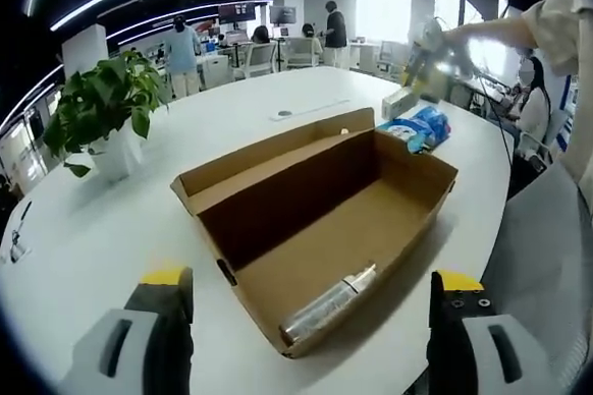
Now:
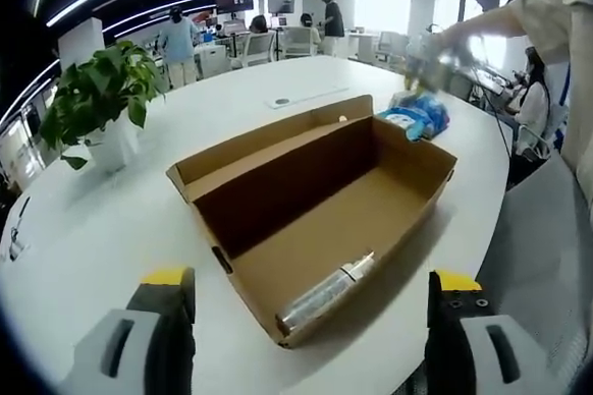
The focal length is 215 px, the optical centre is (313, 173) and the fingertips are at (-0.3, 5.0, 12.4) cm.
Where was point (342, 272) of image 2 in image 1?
[345, 283]
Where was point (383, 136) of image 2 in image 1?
[385, 149]
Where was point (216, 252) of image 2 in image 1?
[220, 265]
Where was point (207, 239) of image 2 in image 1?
[211, 251]
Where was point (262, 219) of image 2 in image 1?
[265, 232]
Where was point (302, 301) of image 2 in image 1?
[305, 313]
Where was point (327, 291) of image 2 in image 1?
[330, 303]
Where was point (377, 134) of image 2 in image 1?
[379, 147]
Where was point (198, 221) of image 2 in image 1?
[202, 233]
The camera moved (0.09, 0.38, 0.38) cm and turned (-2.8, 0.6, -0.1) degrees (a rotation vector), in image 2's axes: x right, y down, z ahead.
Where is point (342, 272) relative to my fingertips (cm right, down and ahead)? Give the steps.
In image 1: (345, 283)
Lens distortion: too large to triangulate
Estimated depth ≈ 19.5 cm
Right of the camera ≈ 2.9 cm
Down from the camera ≈ 9.7 cm
Offset = (right, down, depth) - fingertips = (2.9, 9.7, 19.5) - (-0.3, 5.0, 12.4) = (3.2, 4.7, 7.1) cm
Between the fingers? no
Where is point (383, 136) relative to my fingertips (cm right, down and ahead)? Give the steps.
In image 1: (385, 149)
Lens distortion: small
Corrected for the turn = (385, 149) rotated by (2.8, -0.6, 0.1) degrees = (383, 139)
Disparity in y = 139 - 136 = 3 px, too small to triangulate
Estimated depth ≈ 32.8 cm
Right of the camera ≈ 11.3 cm
Down from the camera ≈ -5.8 cm
Offset = (right, down, depth) - fingertips = (11.3, -5.8, 32.8) - (-0.3, 5.0, 12.4) = (11.6, -10.8, 20.4) cm
Between the fingers? no
